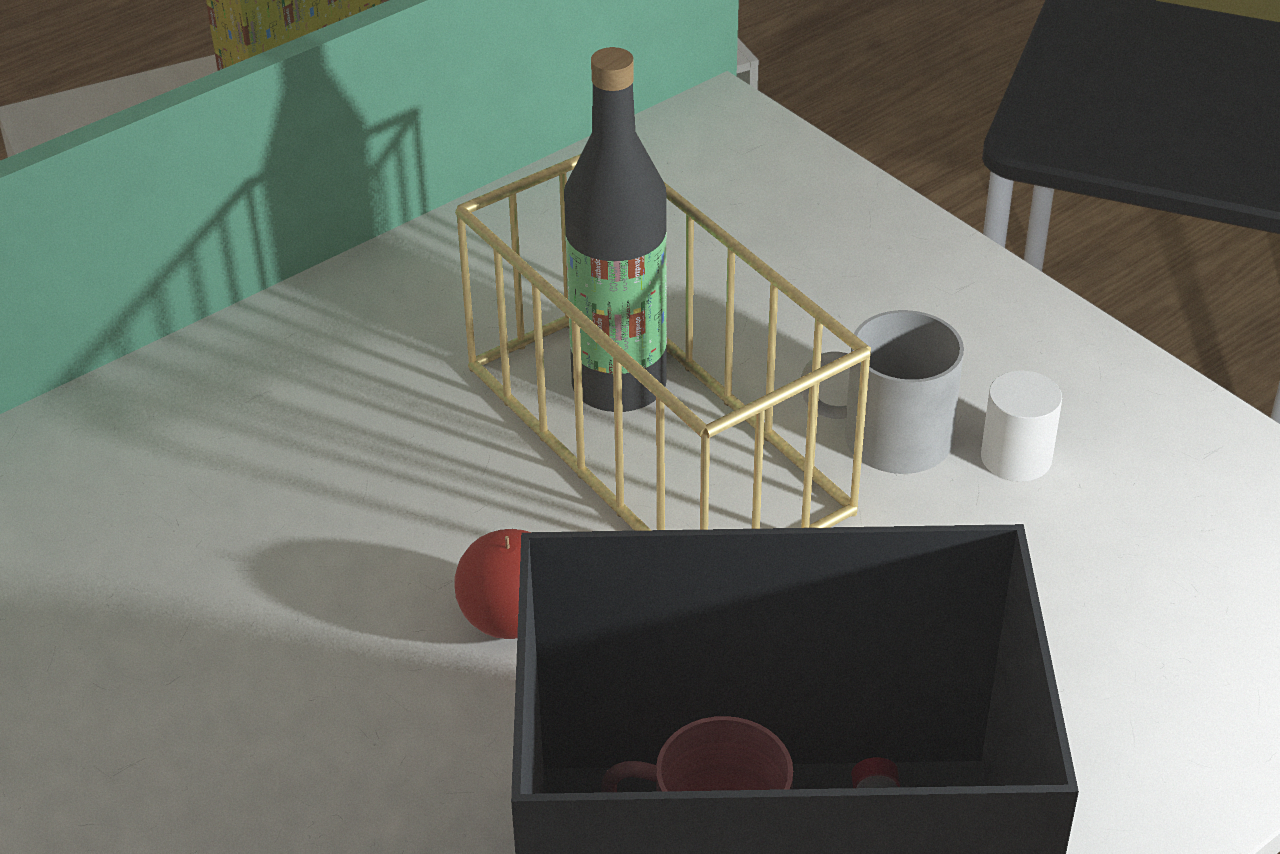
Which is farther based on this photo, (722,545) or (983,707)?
(983,707)

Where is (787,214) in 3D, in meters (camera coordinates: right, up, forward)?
(0.129, 0.186, 1.879)

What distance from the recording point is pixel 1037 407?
159.2cm

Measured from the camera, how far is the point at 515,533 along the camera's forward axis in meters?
1.49

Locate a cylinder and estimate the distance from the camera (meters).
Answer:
[1021,425], 1.589 meters

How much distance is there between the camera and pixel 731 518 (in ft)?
5.25

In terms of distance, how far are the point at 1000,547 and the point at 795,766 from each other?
0.23m

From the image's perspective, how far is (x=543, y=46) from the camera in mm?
1871

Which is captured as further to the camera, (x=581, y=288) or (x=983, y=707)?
(x=581, y=288)

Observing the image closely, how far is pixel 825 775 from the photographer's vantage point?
1.42m

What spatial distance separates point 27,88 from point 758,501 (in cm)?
232.1

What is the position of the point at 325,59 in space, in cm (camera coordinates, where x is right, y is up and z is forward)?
(-25.2, 29.4, 171.9)

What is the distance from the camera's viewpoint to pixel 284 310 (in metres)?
1.79

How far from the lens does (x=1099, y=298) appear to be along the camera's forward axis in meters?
3.06

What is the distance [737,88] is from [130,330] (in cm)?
62.9

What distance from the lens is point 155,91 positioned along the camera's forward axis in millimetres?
2276

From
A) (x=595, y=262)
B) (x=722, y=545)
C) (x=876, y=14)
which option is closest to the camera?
(x=722, y=545)

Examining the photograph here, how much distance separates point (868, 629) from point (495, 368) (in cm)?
50.1
